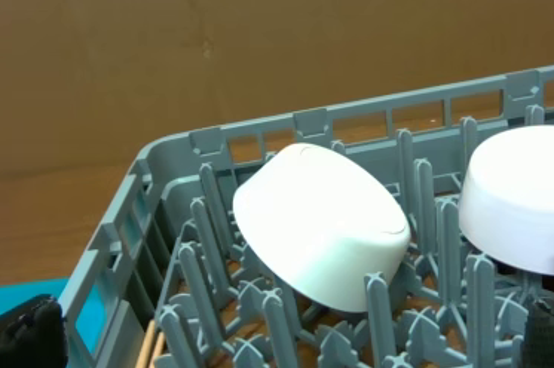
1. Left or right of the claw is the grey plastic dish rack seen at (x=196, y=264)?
left
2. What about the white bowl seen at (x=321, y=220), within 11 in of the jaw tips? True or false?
true
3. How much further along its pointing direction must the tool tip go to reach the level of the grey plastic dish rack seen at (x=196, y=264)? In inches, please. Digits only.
6.4
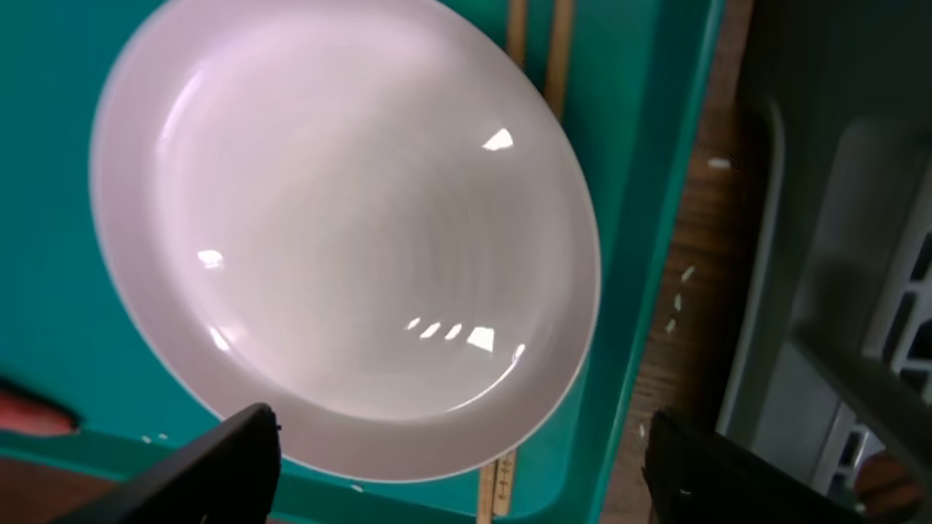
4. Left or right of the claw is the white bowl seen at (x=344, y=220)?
left
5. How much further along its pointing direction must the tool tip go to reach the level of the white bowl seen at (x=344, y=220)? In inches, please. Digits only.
3.7
